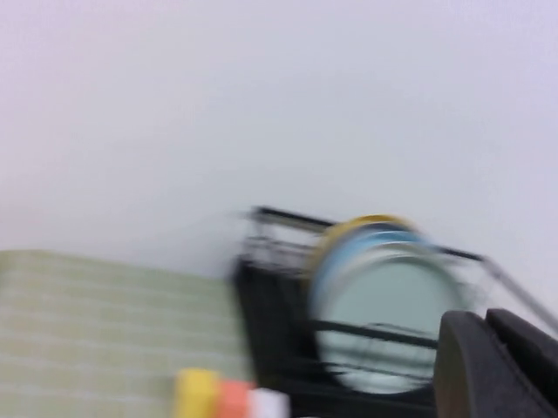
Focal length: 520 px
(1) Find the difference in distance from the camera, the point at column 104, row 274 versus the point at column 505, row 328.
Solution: approx. 626mm
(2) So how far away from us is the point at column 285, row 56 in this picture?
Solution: approx. 689mm
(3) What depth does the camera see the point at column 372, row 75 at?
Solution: approx. 713mm
